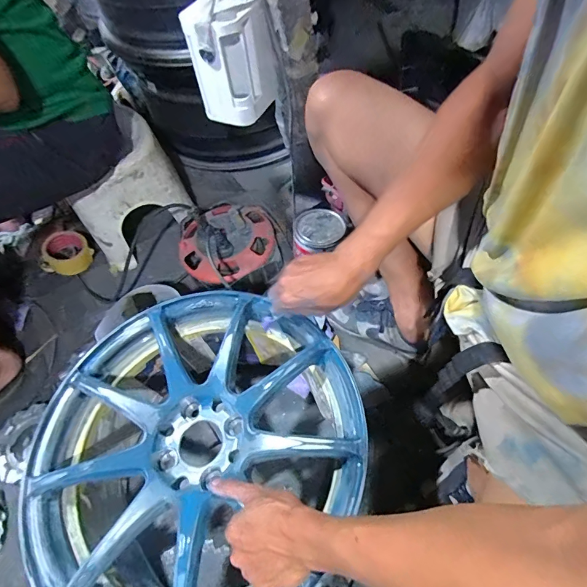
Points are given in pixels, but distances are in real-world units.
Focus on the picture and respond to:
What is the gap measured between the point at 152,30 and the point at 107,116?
226 millimetres

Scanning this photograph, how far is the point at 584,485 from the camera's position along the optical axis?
295 mm

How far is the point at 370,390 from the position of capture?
0.687 meters

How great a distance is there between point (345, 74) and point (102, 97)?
41.9cm

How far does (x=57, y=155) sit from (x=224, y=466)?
0.538 m

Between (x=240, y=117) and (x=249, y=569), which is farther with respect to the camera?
(x=240, y=117)

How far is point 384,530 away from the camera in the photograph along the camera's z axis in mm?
291

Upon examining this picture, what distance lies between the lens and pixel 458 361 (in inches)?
16.34

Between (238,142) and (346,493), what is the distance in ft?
2.827

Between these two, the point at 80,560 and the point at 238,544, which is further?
the point at 80,560

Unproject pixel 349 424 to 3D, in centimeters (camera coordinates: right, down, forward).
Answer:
(7.1, 16.4, 48.3)

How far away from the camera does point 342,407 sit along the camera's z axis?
0.501 metres

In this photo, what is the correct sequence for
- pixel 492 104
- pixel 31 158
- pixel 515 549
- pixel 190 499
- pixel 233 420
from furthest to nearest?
pixel 31 158 → pixel 233 420 → pixel 190 499 → pixel 492 104 → pixel 515 549

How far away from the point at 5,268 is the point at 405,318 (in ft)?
2.853

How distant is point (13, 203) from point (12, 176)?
49mm

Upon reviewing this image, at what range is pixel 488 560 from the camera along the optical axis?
22.0 cm

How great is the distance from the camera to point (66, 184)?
666 millimetres

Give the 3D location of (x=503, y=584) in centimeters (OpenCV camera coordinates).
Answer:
(11.4, 15.8, 20.7)

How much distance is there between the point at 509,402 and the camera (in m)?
0.381

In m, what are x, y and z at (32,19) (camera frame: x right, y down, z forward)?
(-0.359, -0.376, 0.547)

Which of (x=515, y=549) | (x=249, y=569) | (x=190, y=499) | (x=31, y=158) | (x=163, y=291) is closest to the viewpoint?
(x=515, y=549)

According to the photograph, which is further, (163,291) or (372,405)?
(163,291)

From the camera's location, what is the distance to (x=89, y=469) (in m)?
0.488
